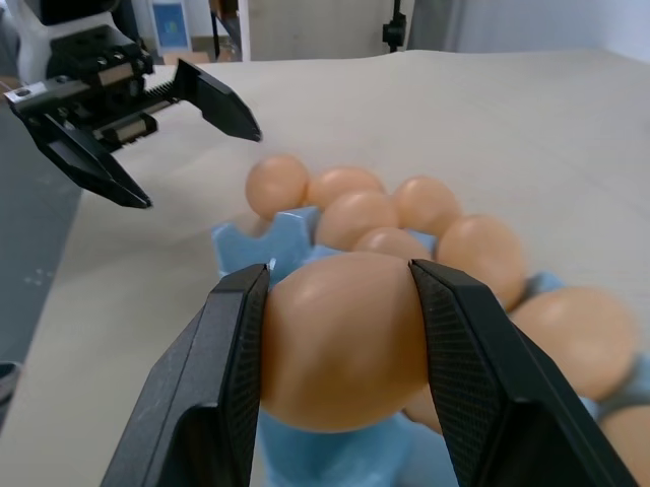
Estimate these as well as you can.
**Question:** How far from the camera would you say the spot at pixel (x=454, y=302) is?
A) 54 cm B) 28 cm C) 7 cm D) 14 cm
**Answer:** C

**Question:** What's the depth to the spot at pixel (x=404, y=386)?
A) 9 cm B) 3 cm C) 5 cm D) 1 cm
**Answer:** A

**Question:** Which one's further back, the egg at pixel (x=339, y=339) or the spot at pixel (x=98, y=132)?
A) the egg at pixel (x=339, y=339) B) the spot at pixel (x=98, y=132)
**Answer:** B

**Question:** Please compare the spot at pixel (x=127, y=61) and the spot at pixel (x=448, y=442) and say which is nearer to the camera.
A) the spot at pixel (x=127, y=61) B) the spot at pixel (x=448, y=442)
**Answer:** B

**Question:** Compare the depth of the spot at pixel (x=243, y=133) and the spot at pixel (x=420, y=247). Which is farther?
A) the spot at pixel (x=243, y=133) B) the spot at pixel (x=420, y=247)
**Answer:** A

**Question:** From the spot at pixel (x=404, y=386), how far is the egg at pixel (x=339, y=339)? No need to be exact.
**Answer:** 2 cm

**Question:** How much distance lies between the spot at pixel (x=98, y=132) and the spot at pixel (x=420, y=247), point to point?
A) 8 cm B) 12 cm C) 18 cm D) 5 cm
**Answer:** C

